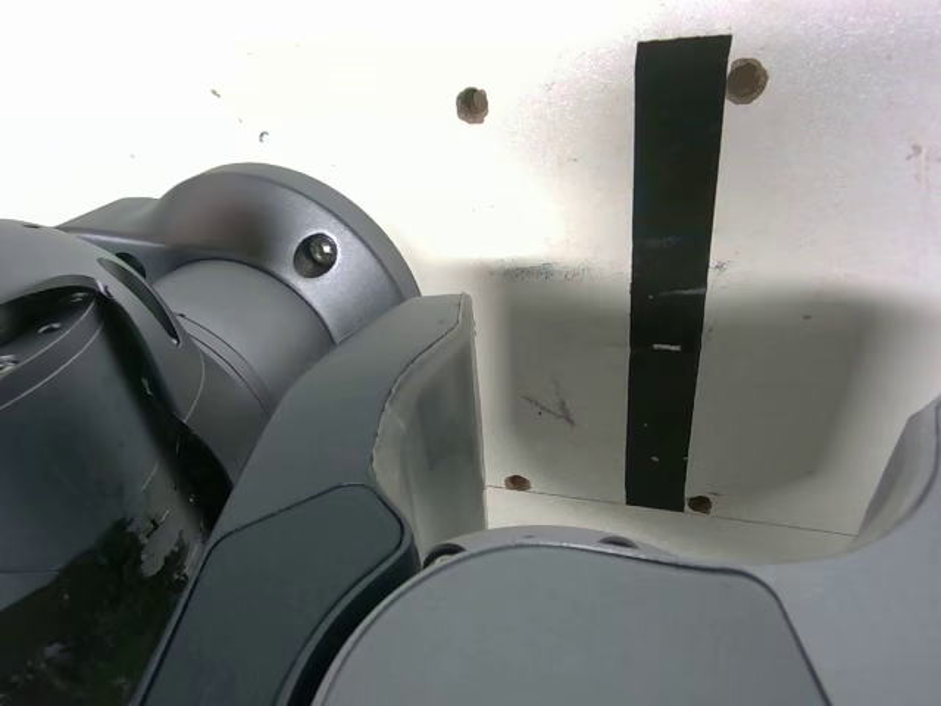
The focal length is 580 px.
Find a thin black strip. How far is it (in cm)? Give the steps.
Pixel: (675, 280)
Edge pixels: (631, 266), (707, 274)
Size in the image = sqrt((707 - 631)**2 + (274 - 266)**2) = 76 px
True size ~ 2.0 cm
Depth = focal length * true size / size in the image = 580 * 2.0 / 76 = 15.3 cm
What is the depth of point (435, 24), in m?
0.139
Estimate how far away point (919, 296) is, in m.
0.142
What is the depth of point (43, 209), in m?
0.211
